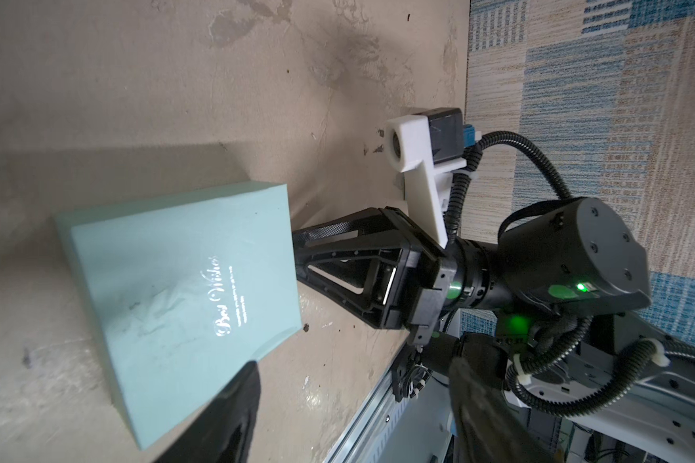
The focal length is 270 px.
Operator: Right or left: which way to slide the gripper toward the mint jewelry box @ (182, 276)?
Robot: Left.
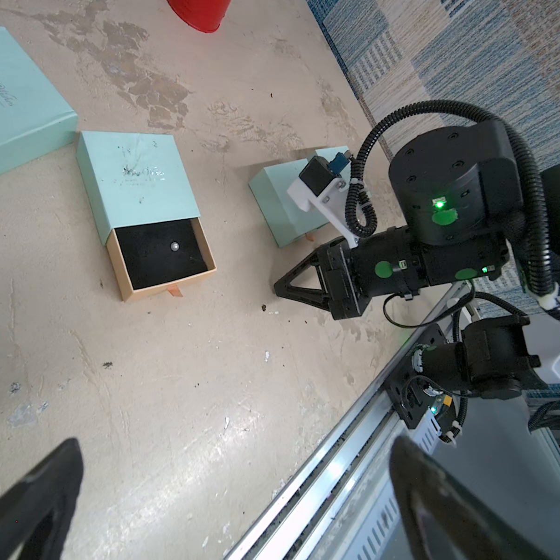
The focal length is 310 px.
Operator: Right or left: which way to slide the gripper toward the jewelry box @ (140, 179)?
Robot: Left.
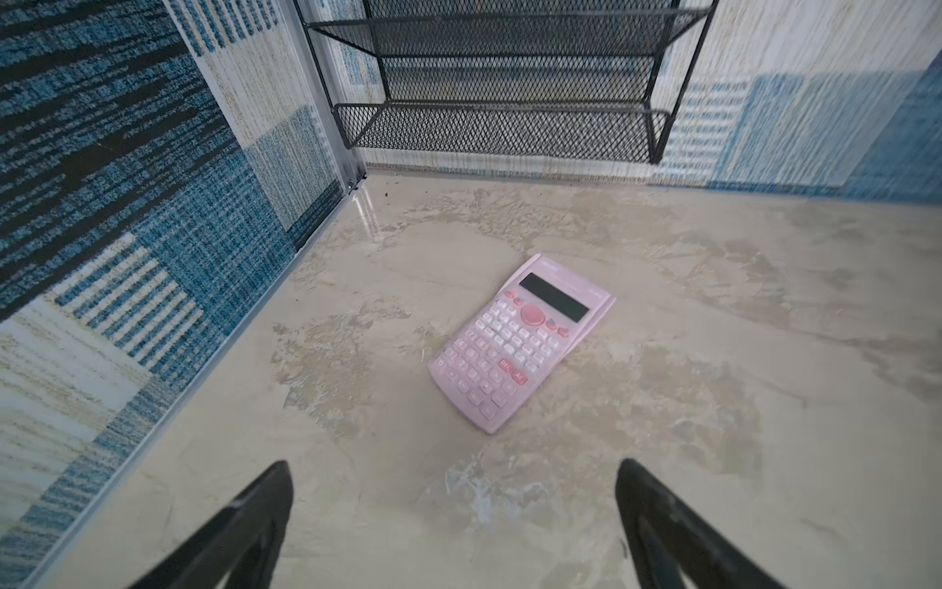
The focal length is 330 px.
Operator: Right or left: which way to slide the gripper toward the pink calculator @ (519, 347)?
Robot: Right.
